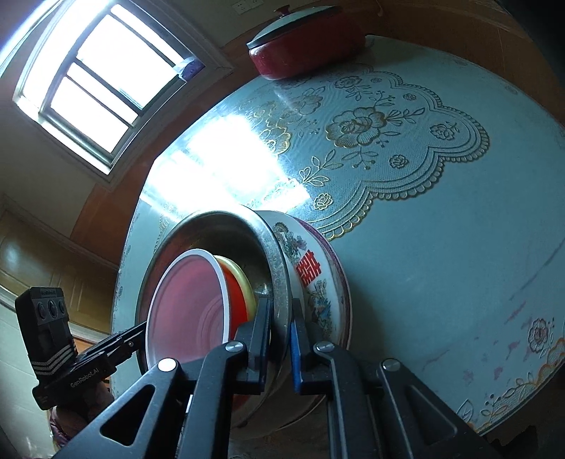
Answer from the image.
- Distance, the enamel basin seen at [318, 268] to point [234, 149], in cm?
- ~33.4cm.
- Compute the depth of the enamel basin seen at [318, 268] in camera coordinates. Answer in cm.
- ~12.5cm.
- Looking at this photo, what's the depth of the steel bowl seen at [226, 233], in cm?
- ~16.4cm.
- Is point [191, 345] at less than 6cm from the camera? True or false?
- False.
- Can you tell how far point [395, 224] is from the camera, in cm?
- ~16.1cm.
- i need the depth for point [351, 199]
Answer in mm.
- ~195mm.
